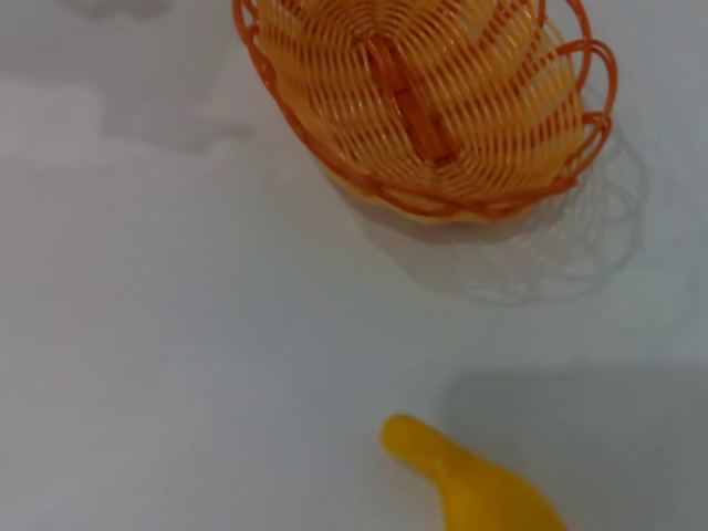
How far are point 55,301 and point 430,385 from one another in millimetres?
145

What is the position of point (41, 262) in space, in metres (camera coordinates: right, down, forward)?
(-0.125, -0.001, 0.266)

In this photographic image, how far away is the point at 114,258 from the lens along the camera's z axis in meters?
0.265

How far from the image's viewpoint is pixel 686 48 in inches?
12.06

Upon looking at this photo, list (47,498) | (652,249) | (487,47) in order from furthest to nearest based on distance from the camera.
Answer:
(487,47) > (652,249) > (47,498)

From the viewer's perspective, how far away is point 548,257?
0.844 ft

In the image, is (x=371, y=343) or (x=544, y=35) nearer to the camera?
(x=371, y=343)

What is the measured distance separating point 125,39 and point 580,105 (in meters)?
0.213

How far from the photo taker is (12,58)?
0.322 meters

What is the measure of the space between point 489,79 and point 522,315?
0.108 m

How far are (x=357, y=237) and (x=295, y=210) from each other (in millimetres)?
29

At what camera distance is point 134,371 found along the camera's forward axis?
0.242 m

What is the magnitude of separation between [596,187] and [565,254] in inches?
1.39

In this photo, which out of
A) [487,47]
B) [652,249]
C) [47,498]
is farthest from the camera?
[487,47]

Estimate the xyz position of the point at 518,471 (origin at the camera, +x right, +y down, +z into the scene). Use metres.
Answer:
(0.051, 0.067, 0.219)

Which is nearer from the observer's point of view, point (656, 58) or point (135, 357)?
point (135, 357)

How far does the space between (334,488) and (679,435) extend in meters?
0.115

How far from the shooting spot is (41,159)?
0.291 metres

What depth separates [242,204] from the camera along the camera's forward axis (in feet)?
0.902

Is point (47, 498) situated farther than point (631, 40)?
No

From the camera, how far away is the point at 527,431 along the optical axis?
225 millimetres

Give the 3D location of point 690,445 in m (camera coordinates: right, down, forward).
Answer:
(0.108, 0.059, 0.221)

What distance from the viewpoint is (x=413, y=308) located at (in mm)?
249
